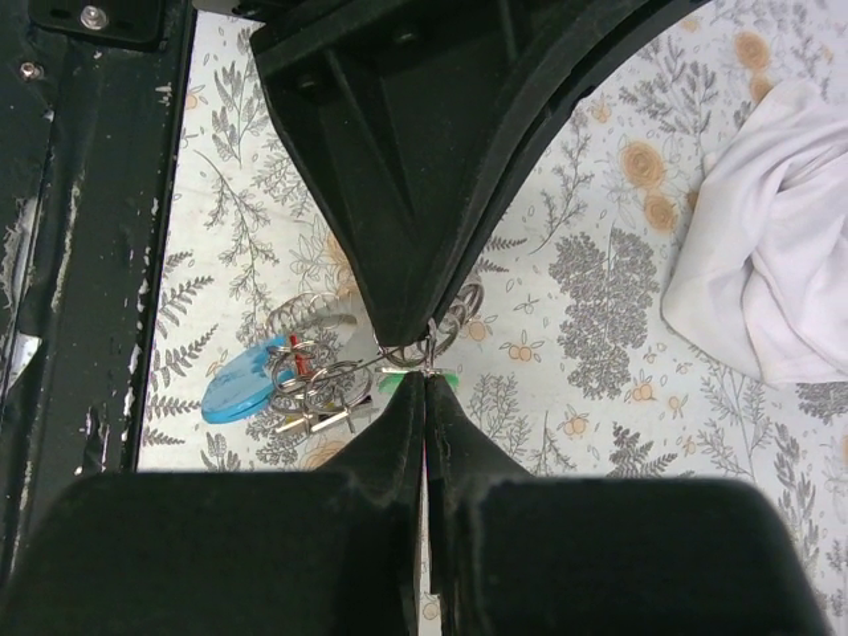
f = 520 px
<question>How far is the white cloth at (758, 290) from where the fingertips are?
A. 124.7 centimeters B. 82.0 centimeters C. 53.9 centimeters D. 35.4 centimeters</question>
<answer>D</answer>
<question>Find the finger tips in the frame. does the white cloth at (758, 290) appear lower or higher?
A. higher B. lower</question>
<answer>A</answer>
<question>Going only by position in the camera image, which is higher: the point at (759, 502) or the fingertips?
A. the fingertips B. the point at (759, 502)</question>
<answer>A</answer>
